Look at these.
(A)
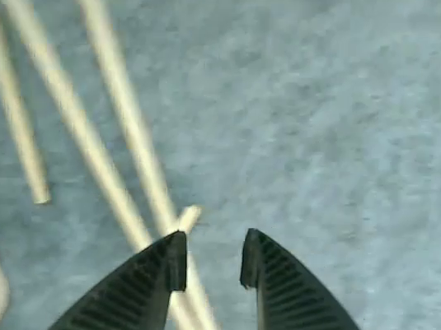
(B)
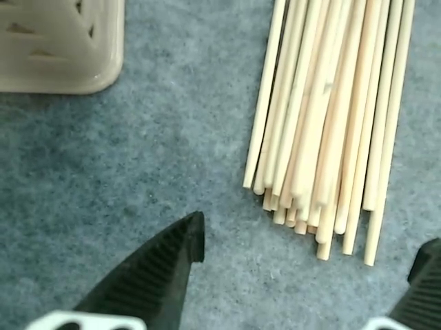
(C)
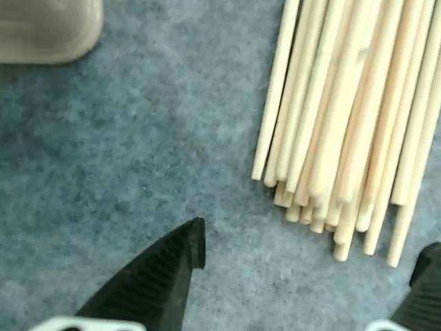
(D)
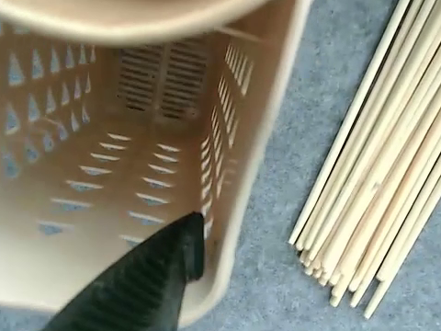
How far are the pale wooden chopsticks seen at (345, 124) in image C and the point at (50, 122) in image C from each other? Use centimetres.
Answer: Around 11.3 cm.
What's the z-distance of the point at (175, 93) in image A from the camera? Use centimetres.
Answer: The depth is 15.2 cm.
